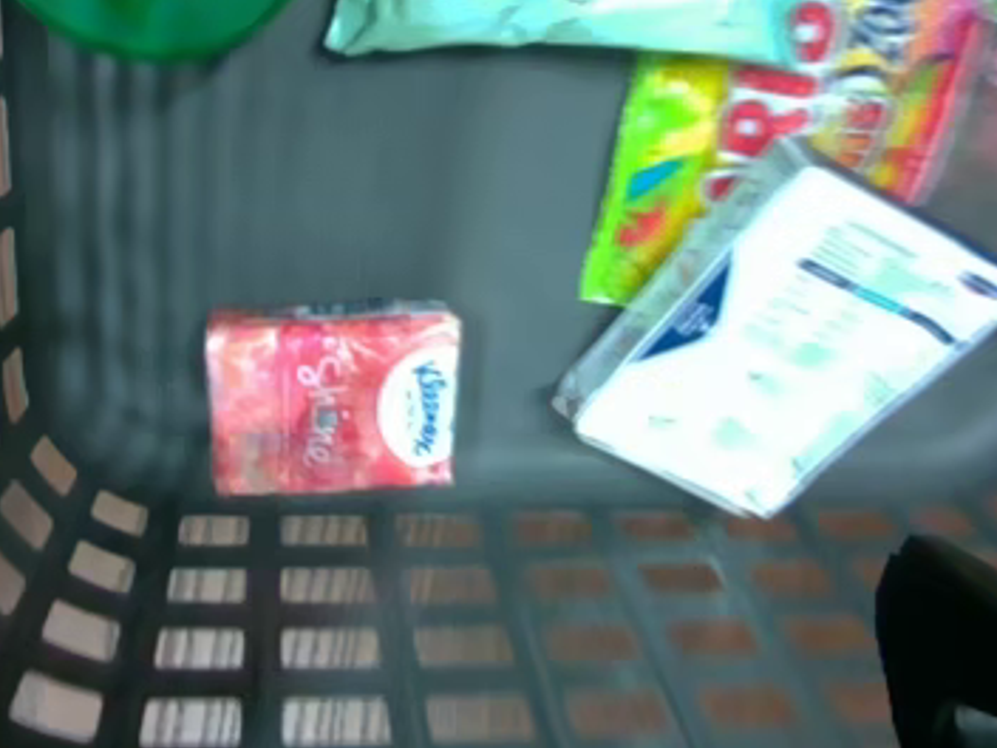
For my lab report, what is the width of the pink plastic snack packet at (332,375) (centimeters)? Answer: 7.3 centimeters.
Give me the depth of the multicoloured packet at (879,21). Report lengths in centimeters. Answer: 24.5 centimeters.
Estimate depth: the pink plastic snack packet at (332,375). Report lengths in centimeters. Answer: 27.2 centimeters.
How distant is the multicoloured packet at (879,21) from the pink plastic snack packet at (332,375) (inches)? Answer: 7.1 inches.
